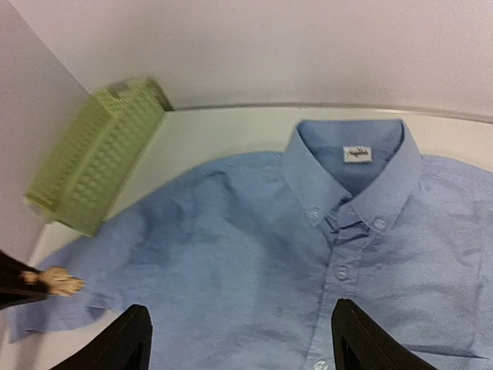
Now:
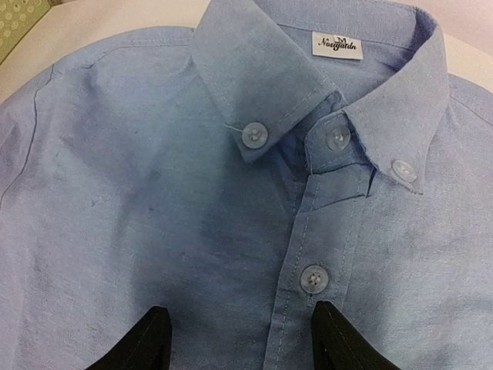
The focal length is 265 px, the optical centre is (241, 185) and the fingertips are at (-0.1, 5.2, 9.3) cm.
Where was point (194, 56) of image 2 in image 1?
[284, 174]
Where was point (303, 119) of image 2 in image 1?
[334, 206]
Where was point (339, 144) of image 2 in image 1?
[351, 215]
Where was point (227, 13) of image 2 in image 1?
[298, 154]
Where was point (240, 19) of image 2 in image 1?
[304, 159]
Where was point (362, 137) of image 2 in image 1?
[359, 213]
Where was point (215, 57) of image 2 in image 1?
[294, 176]
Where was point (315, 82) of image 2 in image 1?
[338, 190]
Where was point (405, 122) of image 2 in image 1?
[385, 199]
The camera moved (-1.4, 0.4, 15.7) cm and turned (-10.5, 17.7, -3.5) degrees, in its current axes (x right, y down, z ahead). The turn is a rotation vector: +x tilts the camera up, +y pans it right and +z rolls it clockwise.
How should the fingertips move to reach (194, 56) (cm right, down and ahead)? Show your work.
Match in image 1: (284, 174)
Lens distortion: too large to triangulate
Depth ≈ 13.2 cm
Right of the camera ≈ -2.5 cm
Down from the camera ≈ -7.0 cm
Offset = (right, down, depth) − fingertips = (-2.5, -7.0, 13.2) − (-0.1, 5.2, 9.3) = (-2.4, -12.2, 3.9) cm
Would closing now pinch that exact spot? no
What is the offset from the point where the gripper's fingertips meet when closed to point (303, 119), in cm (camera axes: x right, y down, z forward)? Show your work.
Match in image 1: (334, 206)
Lens distortion: too large to triangulate
Depth ≈ 10.9 cm
Right of the camera ≈ 2.7 cm
Down from the camera ≈ -2.8 cm
Offset = (right, down, depth) − fingertips = (2.7, -2.8, 10.9) − (-0.1, 5.2, 9.3) = (2.8, -8.0, 1.6) cm
Would closing now pinch that exact spot? no
